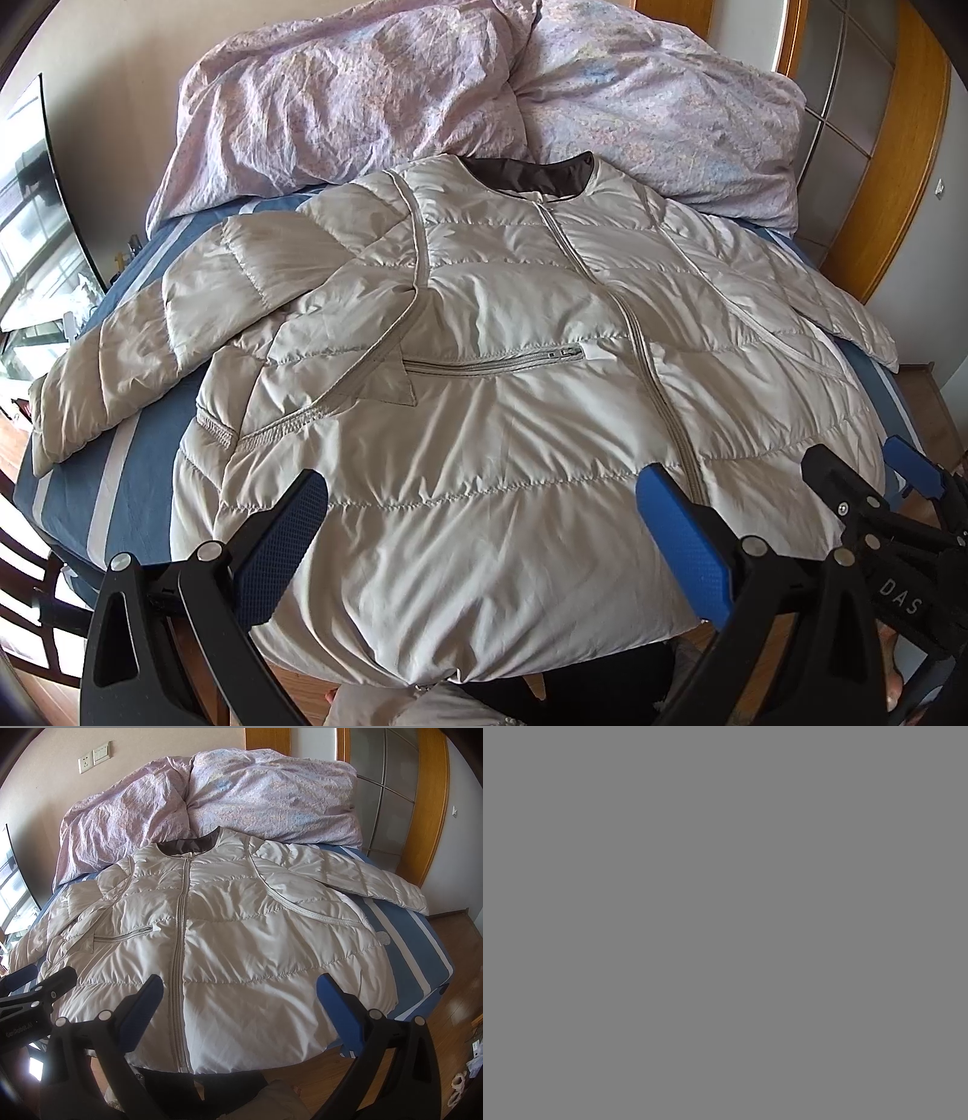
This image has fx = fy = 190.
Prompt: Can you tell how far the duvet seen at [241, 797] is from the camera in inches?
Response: Approximately 18.2 in.

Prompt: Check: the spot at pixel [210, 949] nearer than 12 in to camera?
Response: yes

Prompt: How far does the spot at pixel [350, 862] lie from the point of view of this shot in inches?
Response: Around 15.5 in.

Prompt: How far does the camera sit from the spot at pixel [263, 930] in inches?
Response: 9.5 in, roughly.

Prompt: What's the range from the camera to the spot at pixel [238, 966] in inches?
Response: About 7.9 in.

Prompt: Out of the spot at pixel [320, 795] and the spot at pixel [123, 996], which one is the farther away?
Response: Looks like the spot at pixel [320, 795].

